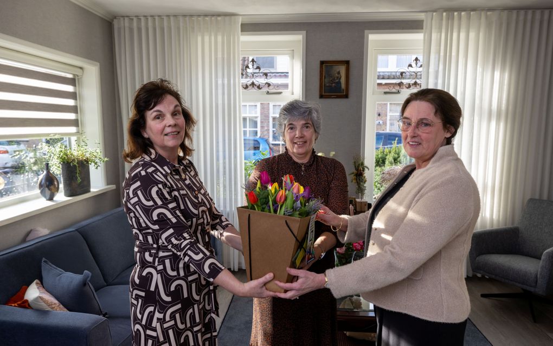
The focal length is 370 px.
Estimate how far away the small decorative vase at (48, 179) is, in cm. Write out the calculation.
Edges: (46, 162), (51, 200)
Actual span: about 30.6 cm
Span in the image = sqrt((51 - 46)^2 + (200 - 162)^2) = 38 px
Depth = focal length * actual span / span in the image = 370 * 30.6 / 38 = 297.9 cm
